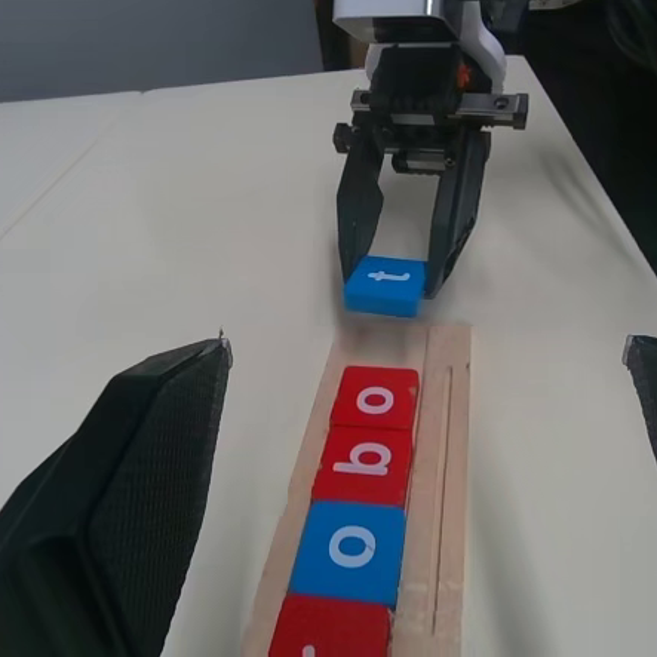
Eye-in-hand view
**Check whether the blue block located at (350, 543) measures more than 0.014 meters from side to side.**
Yes.

**I'd like the distance from the camera to the red block located at (318, 628). Answer in meters. A rough figure will do. Just the number.**
0.15

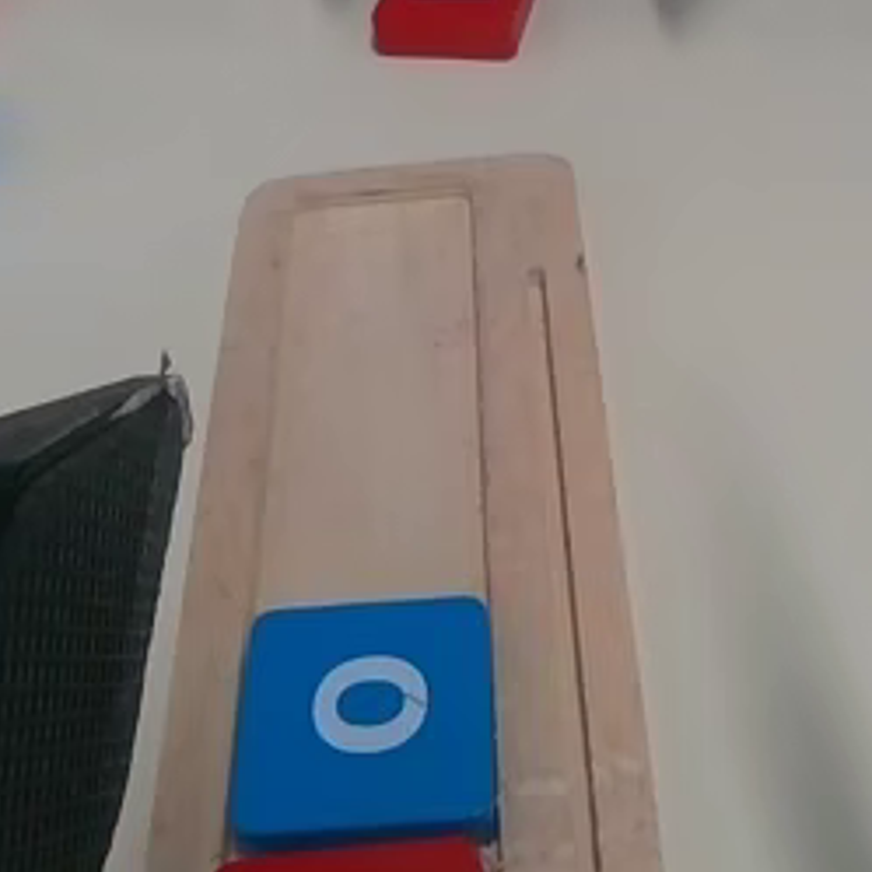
**I'd like the distance from the camera to the blue block located at (362, 712). Answer in meters. A rough figure will do. Just the number.**
0.16

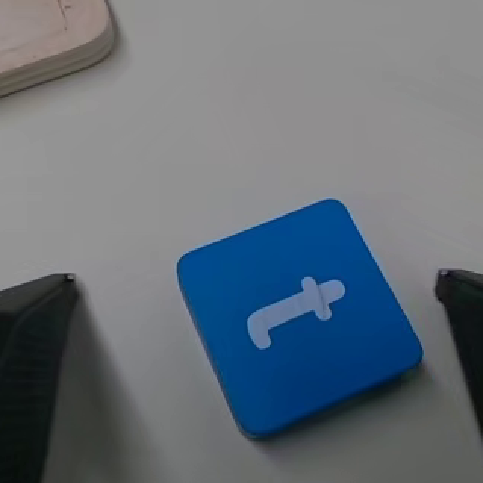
**I'd like the distance from the camera to the blue block. Answer in meters. A rough figure will do. Just the number.**
0.09

